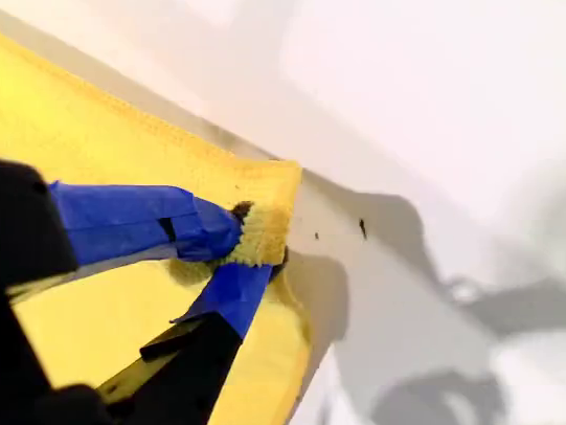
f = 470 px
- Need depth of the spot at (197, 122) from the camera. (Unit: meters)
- 0.180 meters
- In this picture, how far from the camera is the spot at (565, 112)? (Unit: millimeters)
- 135 millimeters
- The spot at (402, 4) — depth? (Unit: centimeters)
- 14.7 centimeters
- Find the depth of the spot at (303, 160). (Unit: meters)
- 0.166 meters
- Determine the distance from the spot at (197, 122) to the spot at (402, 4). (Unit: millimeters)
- 84 millimeters
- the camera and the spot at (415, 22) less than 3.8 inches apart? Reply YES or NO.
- NO
